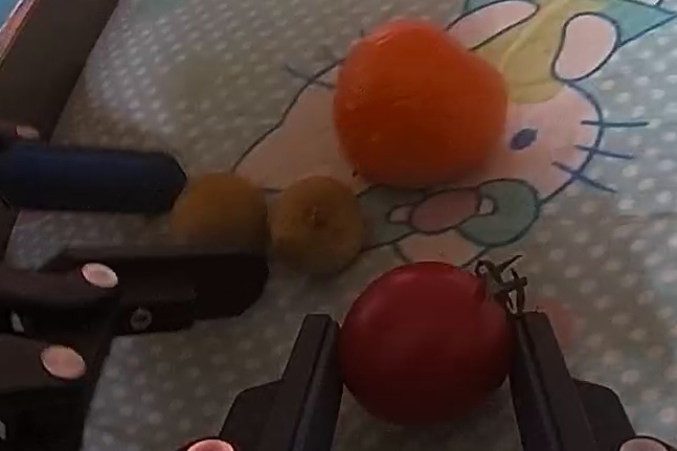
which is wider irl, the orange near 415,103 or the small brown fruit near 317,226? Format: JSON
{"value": "orange"}
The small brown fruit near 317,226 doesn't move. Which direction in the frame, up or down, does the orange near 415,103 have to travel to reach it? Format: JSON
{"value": "down"}
